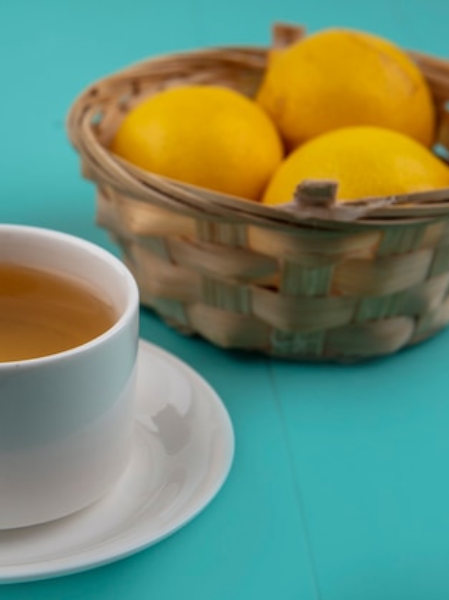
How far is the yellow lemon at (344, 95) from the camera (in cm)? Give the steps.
Edge pixels: (255, 98), (432, 98)
Actual size ~ 7.2 cm
Size in pixels = 432 - 255 = 177 px
Focal length ~ 1990 px
Distance from the camera = focal length * actual size / size in pixels = 1990 * 7.2 / 177 = 80.9 cm
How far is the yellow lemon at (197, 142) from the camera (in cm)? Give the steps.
Edge pixels: (124, 117), (281, 163)
Actual size ~ 6.4 cm
Size in pixels = sqrt((281 - 124)**2 + (163 - 117)**2) = 164 px
Distance from the camera = focal length * actual size / size in pixels = 1990 * 6.4 / 164 = 77.7 cm
